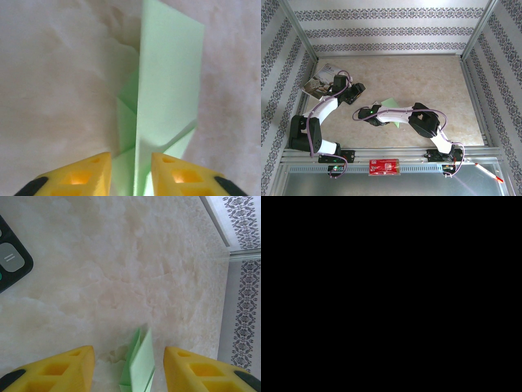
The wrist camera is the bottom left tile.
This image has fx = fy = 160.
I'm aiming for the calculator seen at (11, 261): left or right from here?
Left
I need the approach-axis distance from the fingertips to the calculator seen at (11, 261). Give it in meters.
Approximately 0.065m
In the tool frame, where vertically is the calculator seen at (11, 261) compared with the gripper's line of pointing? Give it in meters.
0.038m up
